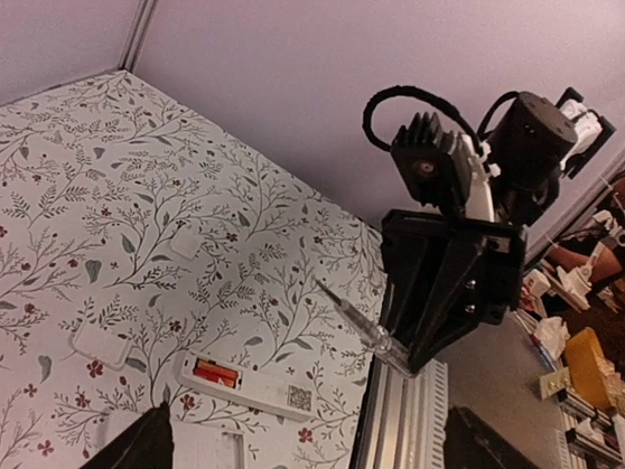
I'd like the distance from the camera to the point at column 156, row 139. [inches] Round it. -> 24 in
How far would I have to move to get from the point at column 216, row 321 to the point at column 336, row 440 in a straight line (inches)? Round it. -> 8 in
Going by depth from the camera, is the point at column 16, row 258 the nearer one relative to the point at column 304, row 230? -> yep
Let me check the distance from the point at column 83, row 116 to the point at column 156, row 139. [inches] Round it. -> 5 in
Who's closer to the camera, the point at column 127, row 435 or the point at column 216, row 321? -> the point at column 127, row 435
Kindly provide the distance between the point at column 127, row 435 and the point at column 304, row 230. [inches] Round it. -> 23 in
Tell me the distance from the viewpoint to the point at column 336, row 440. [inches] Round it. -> 15 in
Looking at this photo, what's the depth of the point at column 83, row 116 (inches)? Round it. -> 22 in
